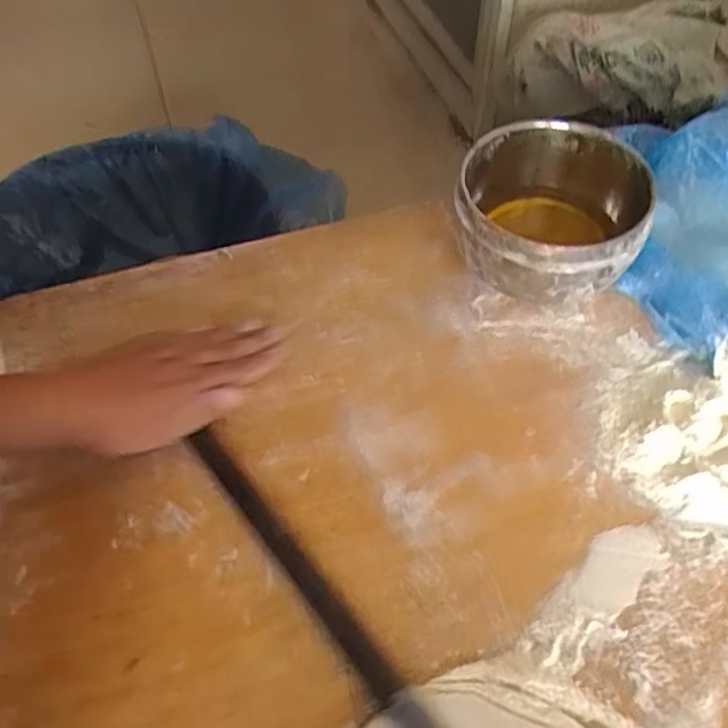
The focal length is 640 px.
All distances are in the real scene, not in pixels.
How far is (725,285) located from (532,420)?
0.653 ft

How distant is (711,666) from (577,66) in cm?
70.0

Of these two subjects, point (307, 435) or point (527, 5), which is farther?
point (527, 5)

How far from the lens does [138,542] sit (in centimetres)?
45.7

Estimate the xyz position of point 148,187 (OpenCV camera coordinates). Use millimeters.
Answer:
(-322, -264, 964)

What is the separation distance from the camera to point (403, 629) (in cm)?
41.6

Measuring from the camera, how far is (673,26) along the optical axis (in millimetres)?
791

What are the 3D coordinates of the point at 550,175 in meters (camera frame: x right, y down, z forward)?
(0.167, -0.169, 0.578)

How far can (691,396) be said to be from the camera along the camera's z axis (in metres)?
0.490

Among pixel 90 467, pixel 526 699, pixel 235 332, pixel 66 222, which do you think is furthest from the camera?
pixel 66 222

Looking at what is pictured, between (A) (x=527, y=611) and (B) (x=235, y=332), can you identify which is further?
(B) (x=235, y=332)

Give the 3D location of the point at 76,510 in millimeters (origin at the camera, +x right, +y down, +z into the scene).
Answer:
(-211, 107, 472)

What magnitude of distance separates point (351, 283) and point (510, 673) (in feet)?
1.120

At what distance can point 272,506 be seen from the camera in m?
0.467

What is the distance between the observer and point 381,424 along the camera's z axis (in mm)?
499

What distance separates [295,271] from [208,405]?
17.1cm

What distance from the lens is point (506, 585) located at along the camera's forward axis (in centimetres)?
42.9

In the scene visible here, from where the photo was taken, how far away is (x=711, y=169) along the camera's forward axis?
58.6 cm

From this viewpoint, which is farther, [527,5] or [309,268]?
[527,5]

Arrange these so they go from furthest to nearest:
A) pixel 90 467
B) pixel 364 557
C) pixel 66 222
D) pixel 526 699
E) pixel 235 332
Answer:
1. pixel 66 222
2. pixel 235 332
3. pixel 90 467
4. pixel 364 557
5. pixel 526 699

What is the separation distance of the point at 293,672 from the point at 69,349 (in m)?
0.349

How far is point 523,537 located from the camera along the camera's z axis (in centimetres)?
44.6

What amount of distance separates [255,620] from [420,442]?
171 millimetres
